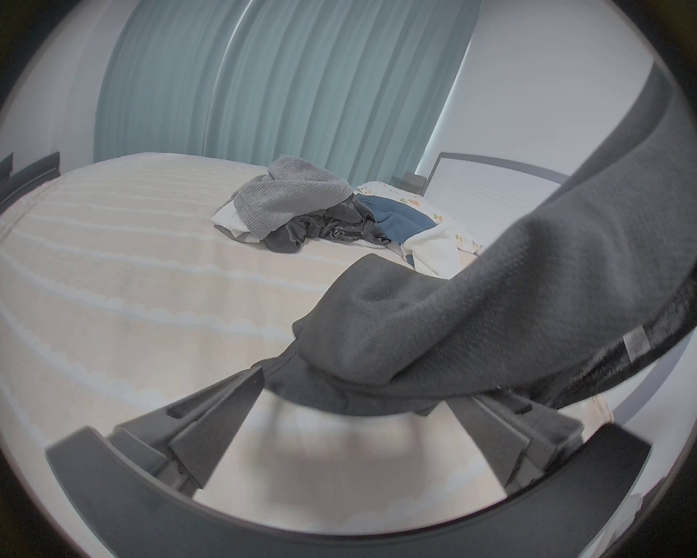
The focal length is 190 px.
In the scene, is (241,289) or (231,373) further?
(241,289)

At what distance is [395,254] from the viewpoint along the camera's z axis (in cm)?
43.3

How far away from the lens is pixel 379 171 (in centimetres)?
141.5

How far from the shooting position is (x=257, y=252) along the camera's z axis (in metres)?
0.257

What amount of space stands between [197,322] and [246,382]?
0.355 ft

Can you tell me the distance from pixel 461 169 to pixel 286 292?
110.9 centimetres

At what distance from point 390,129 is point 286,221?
1476mm

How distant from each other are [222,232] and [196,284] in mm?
130

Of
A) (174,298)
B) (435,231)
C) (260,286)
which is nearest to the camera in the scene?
(174,298)

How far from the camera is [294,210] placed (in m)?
0.277

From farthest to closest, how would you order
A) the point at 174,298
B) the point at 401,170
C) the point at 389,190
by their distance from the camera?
the point at 401,170, the point at 389,190, the point at 174,298

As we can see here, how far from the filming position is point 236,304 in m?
0.174

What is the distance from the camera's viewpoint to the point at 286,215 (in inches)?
10.39

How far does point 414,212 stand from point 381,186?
2.077 ft

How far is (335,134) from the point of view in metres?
1.175

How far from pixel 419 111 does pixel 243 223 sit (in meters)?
1.659

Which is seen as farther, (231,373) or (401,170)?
(401,170)

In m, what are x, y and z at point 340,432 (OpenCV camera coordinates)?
(-0.006, 0.110, 0.112)

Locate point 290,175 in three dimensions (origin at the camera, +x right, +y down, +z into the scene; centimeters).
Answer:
(-9.6, -17.4, 28.4)

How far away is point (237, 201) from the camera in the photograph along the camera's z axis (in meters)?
0.241

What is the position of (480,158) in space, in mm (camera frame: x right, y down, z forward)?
(654, -598, 711)

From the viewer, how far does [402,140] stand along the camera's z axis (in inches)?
49.47
